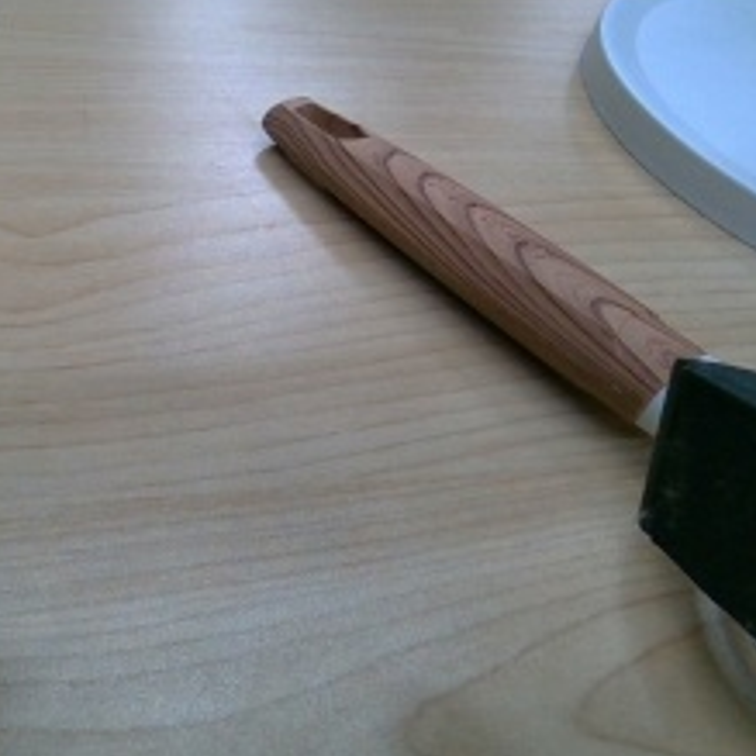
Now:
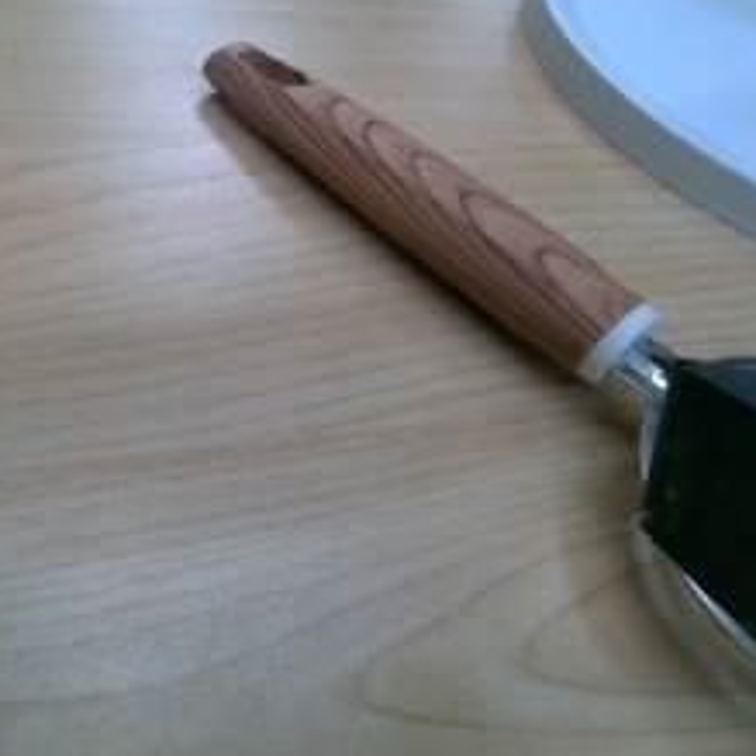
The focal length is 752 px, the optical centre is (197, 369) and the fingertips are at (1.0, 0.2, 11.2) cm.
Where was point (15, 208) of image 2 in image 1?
[80, 255]
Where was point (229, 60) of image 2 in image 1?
[288, 114]
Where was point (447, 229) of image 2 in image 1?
[501, 278]
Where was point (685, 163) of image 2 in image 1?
[750, 213]
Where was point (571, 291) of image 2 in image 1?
[628, 342]
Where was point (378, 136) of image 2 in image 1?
[433, 187]
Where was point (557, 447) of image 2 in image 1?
[615, 499]
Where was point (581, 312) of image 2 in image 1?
[640, 363]
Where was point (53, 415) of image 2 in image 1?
[112, 454]
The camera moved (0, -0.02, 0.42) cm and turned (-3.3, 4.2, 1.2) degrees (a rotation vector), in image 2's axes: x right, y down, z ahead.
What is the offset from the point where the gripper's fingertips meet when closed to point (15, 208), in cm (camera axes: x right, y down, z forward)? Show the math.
In image 1: (80, 255)
Lens distortion: small
Without the rotation = (80, 255) rotated by (3.3, -4.2, -1.2) degrees = (18, 211)
Shift in x = 18 − 15 = 3 px, too small to triangulate
Estimated depth ≈ 16.3 cm
Right of the camera = (x − centre x) × depth / focal length = (15 − 197) × 16.3 / 752 = -3.9 cm
Down from the camera = (y − centre y) × depth / focal length = (208 − 369) × 16.3 / 752 = -3.5 cm
From the fingertips = (right, down, depth) − fingertips = (-3.9, -3.5, 16.3) − (1.0, 0.2, 11.2) = (-4.9, -3.7, 5.1) cm
Would the fingertips close on that exact spot? no
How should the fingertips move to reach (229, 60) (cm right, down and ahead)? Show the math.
In image 1: (288, 114)
Lens distortion: small
Without the rotation = (288, 114) rotated by (3.3, -4.2, -1.2) degrees = (228, 65)
Shift in y = 65 − 60 = 5 px, too small to triangulate
Estimated depth ≈ 18.9 cm
Right of the camera = (x − centre x) × depth / focal length = (229 − 197) × 18.9 / 752 = 0.8 cm
Down from the camera = (y − centre y) × depth / focal length = (60 − 369) × 18.9 / 752 = -7.8 cm
From the fingertips = (right, down, depth) − fingertips = (0.8, -7.8, 18.9) − (1.0, 0.2, 11.2) = (-0.2, -8.0, 7.7) cm
Would the fingertips close on that exact spot? no
